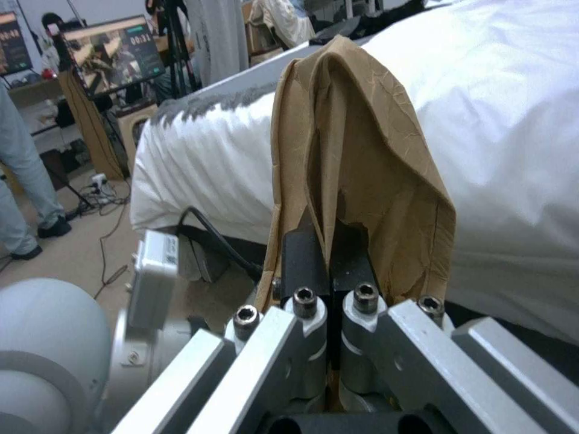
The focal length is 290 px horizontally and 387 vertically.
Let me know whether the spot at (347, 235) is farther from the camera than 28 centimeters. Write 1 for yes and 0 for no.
0
